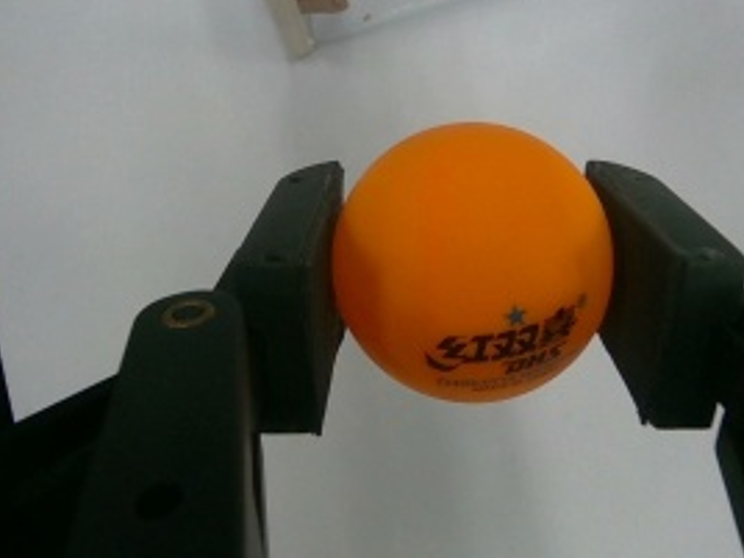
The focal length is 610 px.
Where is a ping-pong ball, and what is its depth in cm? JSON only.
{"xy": [473, 256], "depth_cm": 8.2}
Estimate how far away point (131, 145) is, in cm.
25.5
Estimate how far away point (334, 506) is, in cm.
24.0
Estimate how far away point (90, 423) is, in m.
0.069
